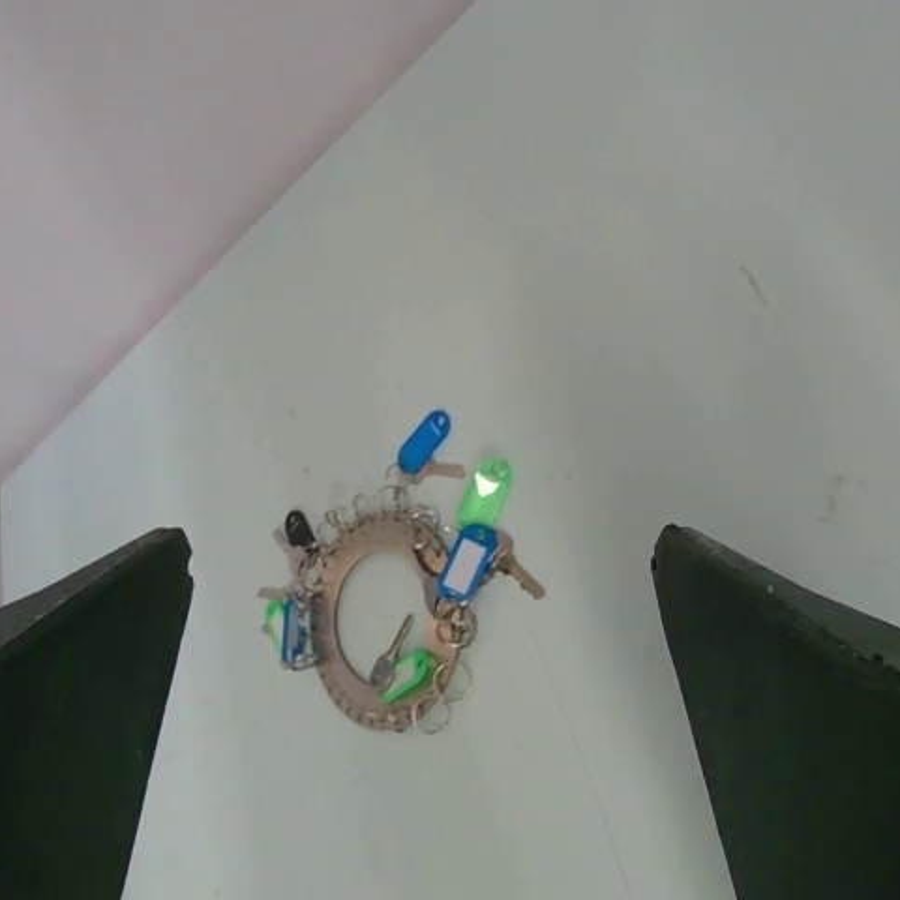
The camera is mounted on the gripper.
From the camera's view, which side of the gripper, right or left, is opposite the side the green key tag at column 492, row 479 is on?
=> Left
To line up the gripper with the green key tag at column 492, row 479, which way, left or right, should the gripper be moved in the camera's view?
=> Right
